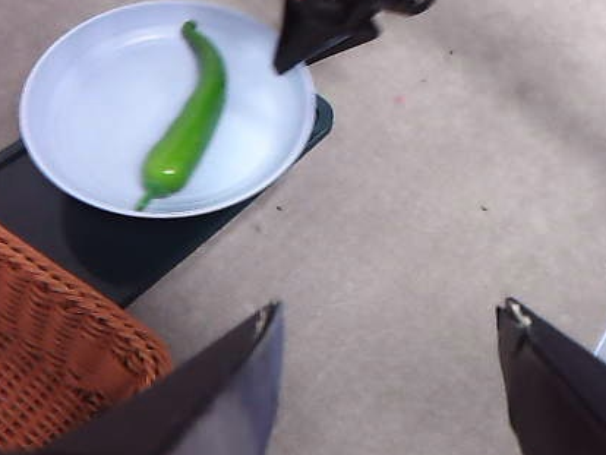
Question: gripper-frame offset to the basket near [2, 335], in mm?
Answer: Move the gripper 250 mm left, 167 mm down and 252 mm forward.

Question: How deep is the pepper relative to the fingertips, in the gripper's pointing direction, in mm?
Answer: 384 mm forward.

Question: Teleop check — nudging the hand 200 mm forward, would it still be short of the tray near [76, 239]? True or false?
Answer: True

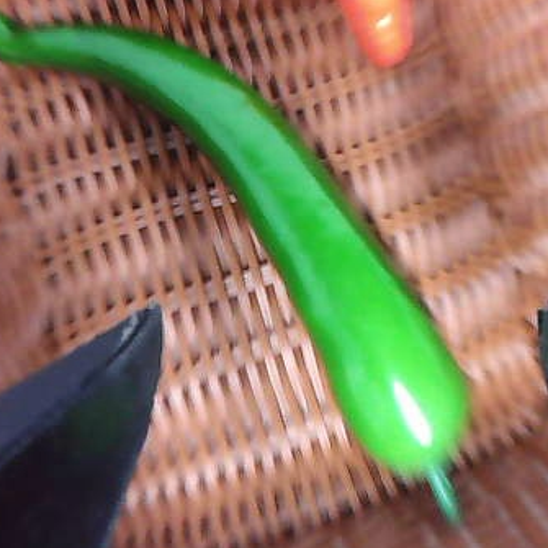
Question: gripper-frame offset to the wicker basket near [539, 144], in mm?
Answer: Move the gripper 56 mm right, 2 mm up and 99 mm forward.

Question: How deep is the pepper near [293, 220] relative to the fingertips, in the gripper's pointing direction, in mm?
Answer: 62 mm forward.

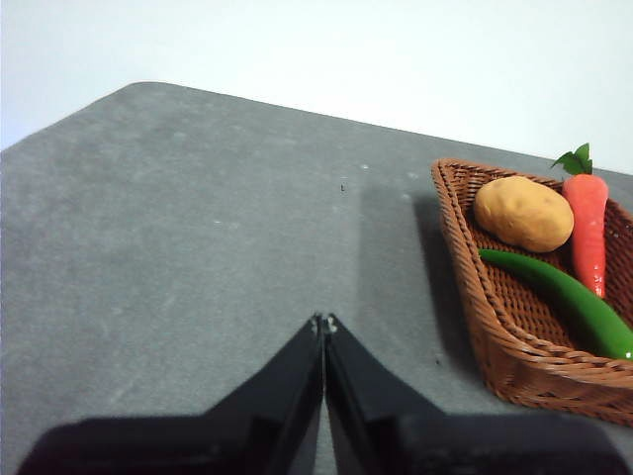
Question: How deep is the pepper near [563, 299] relative to the fingertips, in the gripper's pointing direction, in mm?
Answer: 189 mm forward.

